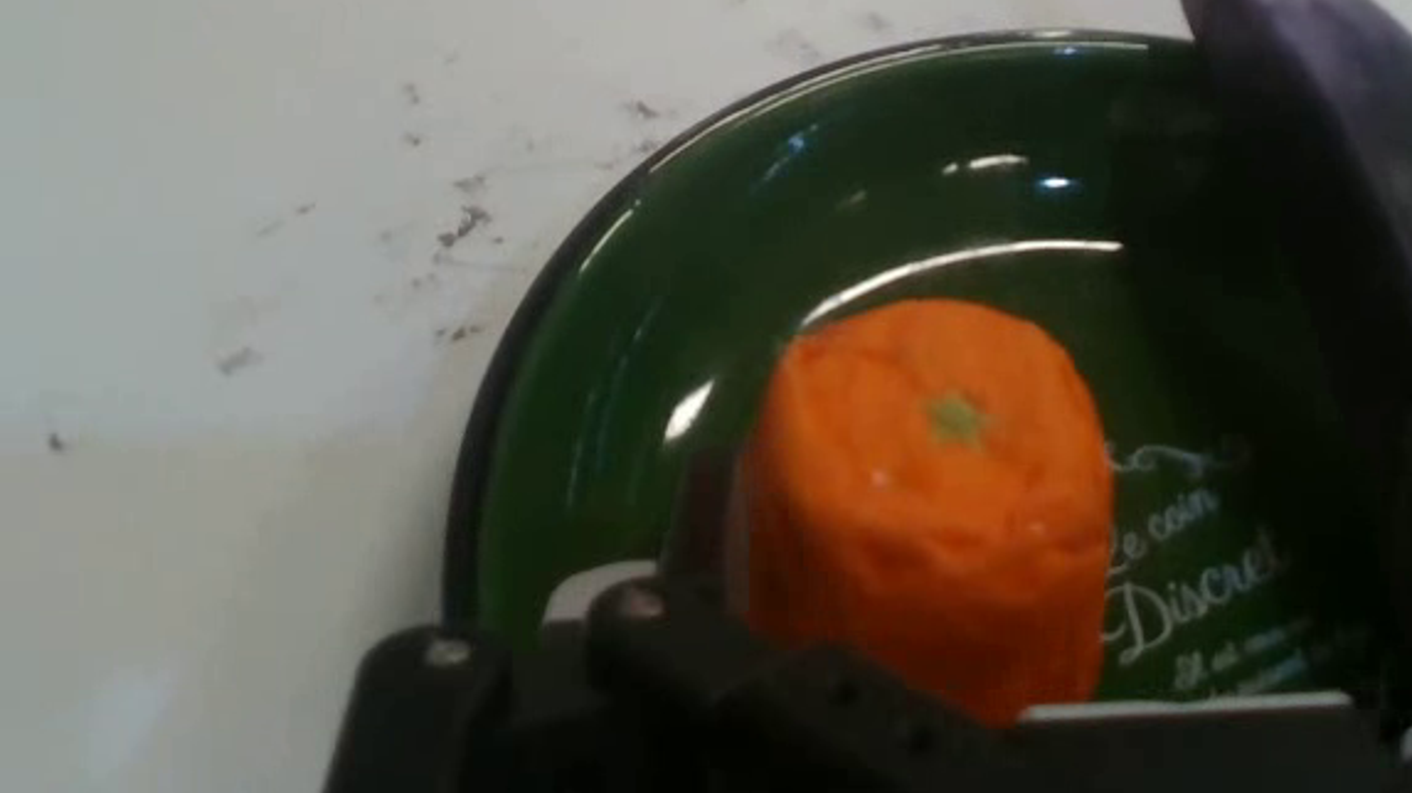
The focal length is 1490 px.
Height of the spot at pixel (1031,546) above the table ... 5 cm
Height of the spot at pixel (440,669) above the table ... 10 cm
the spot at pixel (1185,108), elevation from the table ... 3 cm
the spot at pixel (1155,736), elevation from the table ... 11 cm
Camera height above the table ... 21 cm
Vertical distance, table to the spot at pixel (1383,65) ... 6 cm
